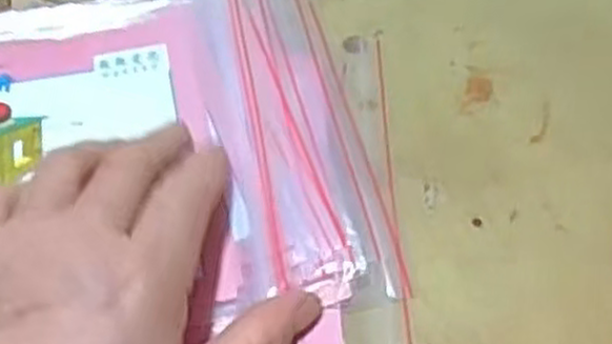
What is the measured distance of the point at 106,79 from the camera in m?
0.35

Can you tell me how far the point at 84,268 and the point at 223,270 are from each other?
6.6 centimetres

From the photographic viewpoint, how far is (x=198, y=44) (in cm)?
36.3

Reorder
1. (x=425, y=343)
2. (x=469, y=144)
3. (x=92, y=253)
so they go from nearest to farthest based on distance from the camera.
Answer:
(x=92, y=253)
(x=425, y=343)
(x=469, y=144)

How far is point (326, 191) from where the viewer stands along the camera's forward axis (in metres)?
0.32

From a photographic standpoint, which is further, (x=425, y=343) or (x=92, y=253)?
(x=425, y=343)

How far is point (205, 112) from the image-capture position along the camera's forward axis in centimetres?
34.3

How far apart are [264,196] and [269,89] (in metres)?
0.05

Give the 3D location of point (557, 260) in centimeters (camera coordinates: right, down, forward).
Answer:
(9.9, 3.5, 31.9)

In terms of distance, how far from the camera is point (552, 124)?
0.35 meters

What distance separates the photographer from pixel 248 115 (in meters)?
0.34

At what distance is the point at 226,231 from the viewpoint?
31.2 centimetres

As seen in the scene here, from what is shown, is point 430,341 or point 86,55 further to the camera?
point 86,55

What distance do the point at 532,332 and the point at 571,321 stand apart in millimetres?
16

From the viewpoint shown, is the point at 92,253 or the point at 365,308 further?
the point at 365,308

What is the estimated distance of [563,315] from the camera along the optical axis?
307 mm

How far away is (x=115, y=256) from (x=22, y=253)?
3.1 centimetres

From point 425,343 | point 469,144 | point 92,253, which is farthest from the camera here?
point 469,144

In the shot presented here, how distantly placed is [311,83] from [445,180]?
0.231 feet

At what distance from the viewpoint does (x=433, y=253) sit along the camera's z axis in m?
0.32

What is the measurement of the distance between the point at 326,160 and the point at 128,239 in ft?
0.32

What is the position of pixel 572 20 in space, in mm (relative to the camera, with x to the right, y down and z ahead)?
(125, -71, 385)

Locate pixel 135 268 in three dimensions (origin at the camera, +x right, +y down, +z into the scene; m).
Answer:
(-0.053, 0.030, 0.252)
